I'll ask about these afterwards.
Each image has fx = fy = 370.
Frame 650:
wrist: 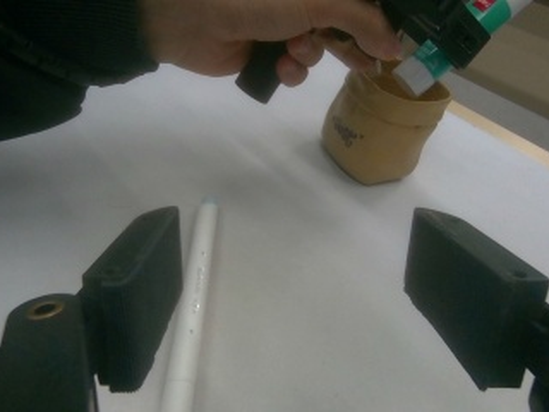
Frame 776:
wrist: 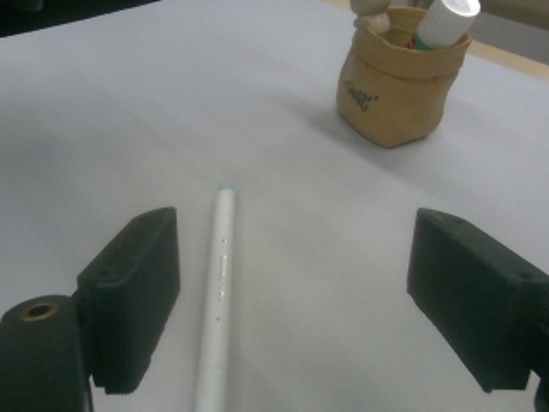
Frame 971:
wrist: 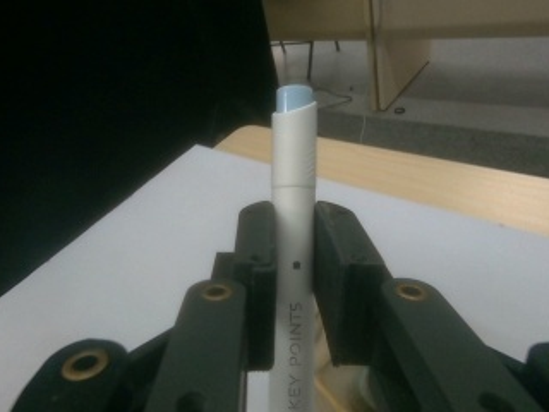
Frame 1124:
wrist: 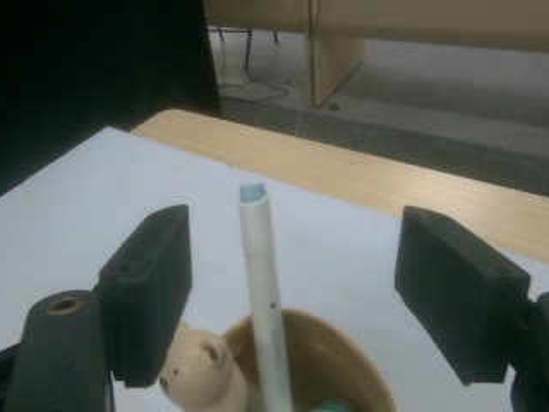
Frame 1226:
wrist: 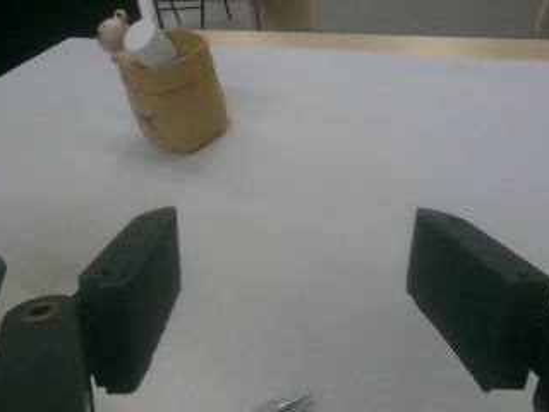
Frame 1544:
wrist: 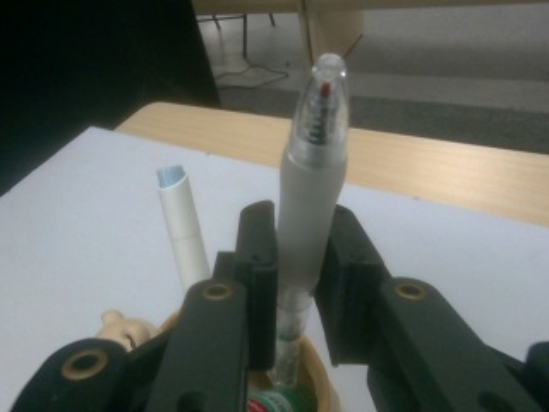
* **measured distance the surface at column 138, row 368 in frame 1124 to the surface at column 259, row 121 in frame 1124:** 170 cm
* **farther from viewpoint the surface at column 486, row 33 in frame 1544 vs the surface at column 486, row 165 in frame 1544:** The surface at column 486, row 33 in frame 1544
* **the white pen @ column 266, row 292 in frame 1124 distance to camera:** 14 cm
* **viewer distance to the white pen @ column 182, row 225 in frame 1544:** 14 cm
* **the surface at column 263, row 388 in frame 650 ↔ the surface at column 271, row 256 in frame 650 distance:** 8 cm
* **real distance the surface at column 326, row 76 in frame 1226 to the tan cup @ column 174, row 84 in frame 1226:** 17 cm
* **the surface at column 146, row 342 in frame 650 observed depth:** 7 cm
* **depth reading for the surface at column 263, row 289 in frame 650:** 21 cm
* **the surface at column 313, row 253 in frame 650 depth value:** 24 cm
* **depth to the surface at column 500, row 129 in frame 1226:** 28 cm
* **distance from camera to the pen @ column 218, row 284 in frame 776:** 19 cm
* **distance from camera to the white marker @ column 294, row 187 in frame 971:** 9 cm
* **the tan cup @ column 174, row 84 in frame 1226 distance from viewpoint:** 27 cm
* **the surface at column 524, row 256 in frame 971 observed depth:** 29 cm
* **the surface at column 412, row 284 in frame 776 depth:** 10 cm
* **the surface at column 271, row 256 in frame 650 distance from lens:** 23 cm
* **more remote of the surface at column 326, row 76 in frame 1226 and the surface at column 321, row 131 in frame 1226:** The surface at column 326, row 76 in frame 1226
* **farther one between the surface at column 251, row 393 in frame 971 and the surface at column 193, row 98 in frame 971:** The surface at column 193, row 98 in frame 971
